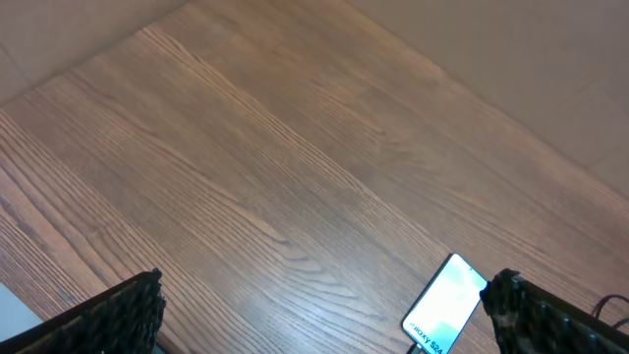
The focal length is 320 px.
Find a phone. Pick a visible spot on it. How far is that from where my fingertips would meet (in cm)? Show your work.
Where the fingertips would meet: pixel (312, 290), depth ≈ 9.5 cm
Phone: pixel (439, 314), depth ≈ 48.4 cm
Ahead = object depth - fingertip depth = 48.4 - 9.5 = 38.9 cm
Right of the fingertips ≈ 19.1 cm
Down from the fingertips ≈ 17.4 cm
Straight-line distance = √(ahead² + right² + down²) = √(38.9² + 19.1² + 17.4²) = 46.7 cm
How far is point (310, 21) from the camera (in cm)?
69.4
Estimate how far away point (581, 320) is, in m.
0.06
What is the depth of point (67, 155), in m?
0.47
